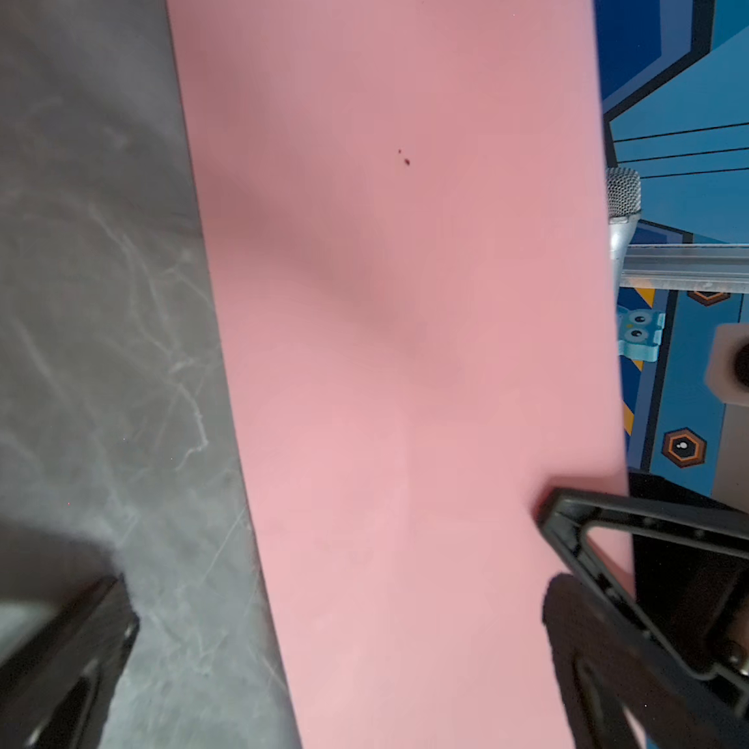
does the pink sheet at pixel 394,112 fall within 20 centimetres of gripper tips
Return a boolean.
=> True
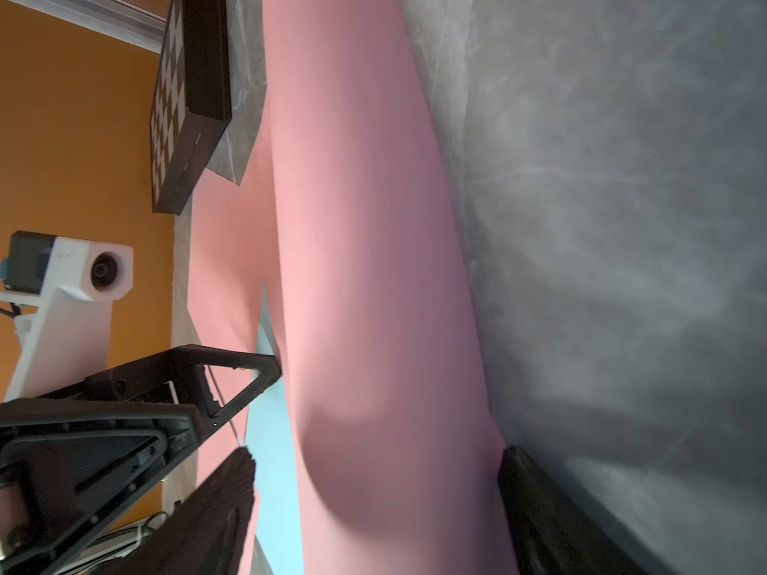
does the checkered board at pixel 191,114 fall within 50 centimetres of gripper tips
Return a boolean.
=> True
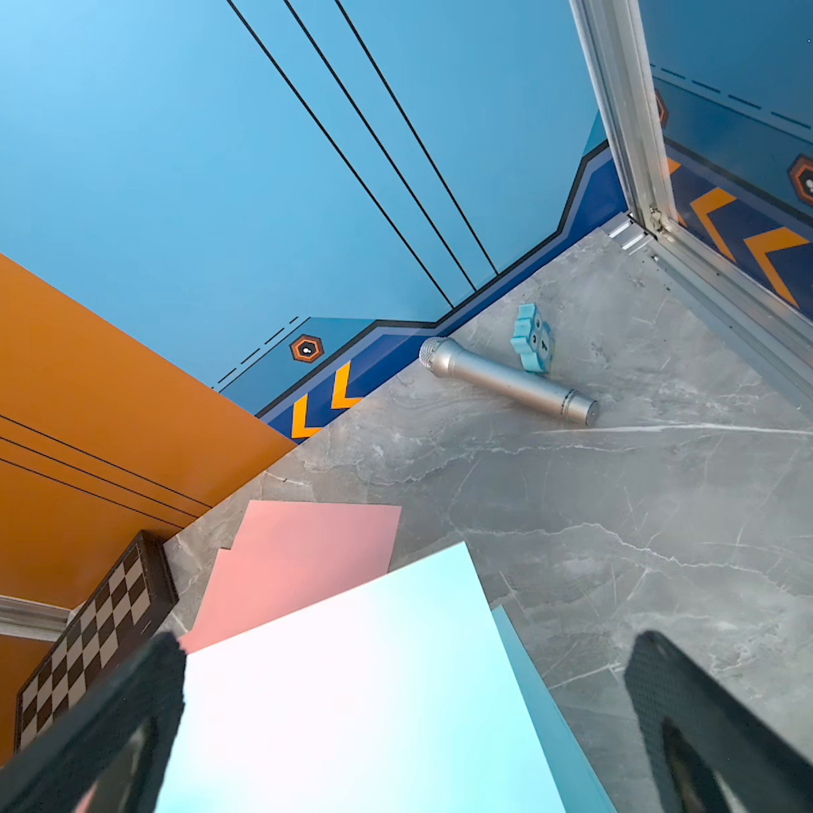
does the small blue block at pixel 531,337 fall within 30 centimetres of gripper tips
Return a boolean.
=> False
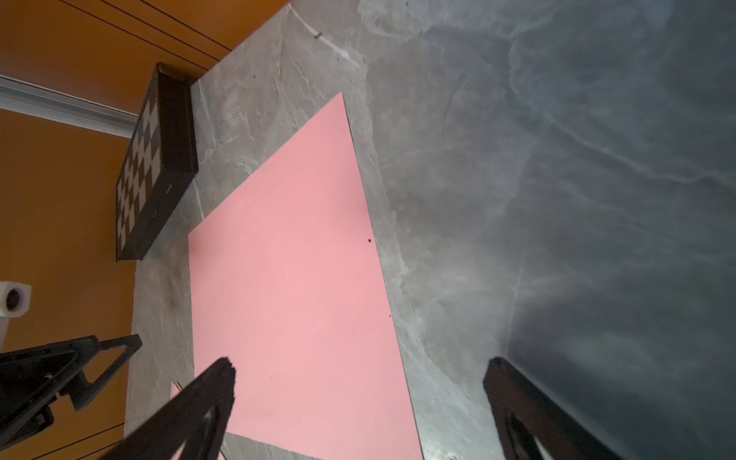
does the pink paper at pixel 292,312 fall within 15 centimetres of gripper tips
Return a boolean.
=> True
